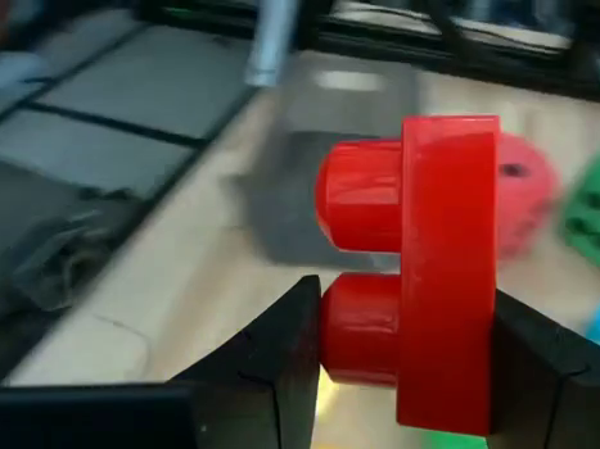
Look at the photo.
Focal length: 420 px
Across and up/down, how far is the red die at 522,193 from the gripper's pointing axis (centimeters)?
The in-plane displacement from the gripper axis to the red die at 522,193 amounts to 10.1 cm to the right and 2.2 cm down.
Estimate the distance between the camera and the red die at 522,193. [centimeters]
The camera is 28.3 cm from the red die at 522,193.
